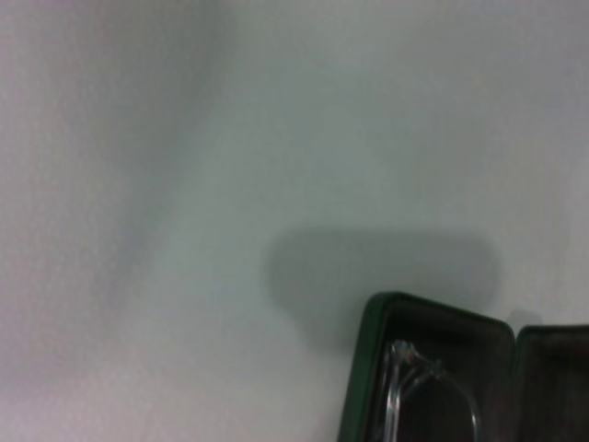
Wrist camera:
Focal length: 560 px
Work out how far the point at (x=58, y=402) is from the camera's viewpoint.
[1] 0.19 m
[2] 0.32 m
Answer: 1
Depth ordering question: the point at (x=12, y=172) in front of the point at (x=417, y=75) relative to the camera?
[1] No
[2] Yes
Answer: 2
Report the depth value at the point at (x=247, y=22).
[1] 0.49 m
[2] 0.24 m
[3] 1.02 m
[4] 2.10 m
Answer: 2
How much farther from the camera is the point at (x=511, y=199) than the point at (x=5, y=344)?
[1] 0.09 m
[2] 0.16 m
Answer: 1
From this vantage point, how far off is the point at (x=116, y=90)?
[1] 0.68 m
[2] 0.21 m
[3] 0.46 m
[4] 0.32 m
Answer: 2
